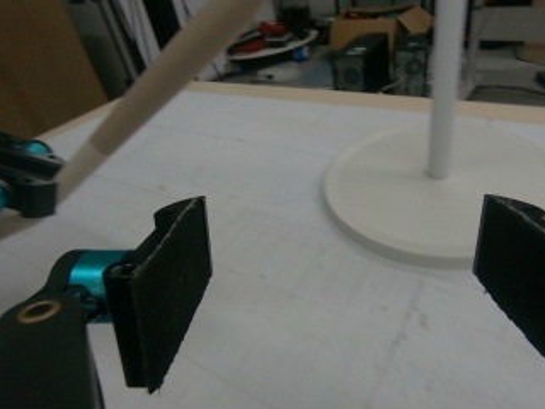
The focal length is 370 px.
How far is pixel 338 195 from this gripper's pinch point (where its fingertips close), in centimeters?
21.6

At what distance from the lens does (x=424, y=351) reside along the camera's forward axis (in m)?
0.206

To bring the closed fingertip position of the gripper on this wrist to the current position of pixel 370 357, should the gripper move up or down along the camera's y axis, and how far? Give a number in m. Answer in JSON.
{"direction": "down", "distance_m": 0.081}

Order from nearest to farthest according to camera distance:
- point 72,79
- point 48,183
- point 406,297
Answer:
point 48,183 < point 406,297 < point 72,79

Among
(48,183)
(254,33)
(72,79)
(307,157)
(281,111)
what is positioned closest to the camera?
(48,183)

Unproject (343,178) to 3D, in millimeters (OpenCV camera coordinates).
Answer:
(67, -25, 342)

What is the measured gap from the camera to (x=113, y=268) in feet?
0.232

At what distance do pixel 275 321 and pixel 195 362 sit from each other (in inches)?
2.18

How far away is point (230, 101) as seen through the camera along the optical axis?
602 mm

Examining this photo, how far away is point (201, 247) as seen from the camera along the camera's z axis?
9.8 cm

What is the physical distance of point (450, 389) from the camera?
187mm

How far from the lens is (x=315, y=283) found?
0.264 m

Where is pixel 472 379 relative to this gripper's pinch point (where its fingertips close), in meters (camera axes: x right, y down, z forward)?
(0.089, 0.085, 0.077)

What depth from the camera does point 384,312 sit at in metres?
0.233

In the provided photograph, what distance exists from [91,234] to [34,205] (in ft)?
0.622

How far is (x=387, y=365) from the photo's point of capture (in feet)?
0.673

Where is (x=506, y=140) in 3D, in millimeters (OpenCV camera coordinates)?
(227, -62, 339)

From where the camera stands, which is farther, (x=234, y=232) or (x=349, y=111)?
(x=349, y=111)

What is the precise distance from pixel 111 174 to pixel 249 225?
22.8 centimetres

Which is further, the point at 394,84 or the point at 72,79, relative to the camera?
the point at 72,79

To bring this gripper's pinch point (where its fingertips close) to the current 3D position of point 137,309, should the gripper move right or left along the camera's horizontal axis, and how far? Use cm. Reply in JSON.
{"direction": "left", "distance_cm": 4.3}

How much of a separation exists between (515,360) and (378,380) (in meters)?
0.075

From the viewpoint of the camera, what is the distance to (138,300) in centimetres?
6.8

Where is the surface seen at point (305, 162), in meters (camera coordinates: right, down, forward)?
(0.037, -0.045, 0.401)

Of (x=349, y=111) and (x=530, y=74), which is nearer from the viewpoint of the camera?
(x=349, y=111)

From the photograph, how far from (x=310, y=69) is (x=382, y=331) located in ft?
9.190

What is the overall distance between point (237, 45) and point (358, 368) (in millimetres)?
3181
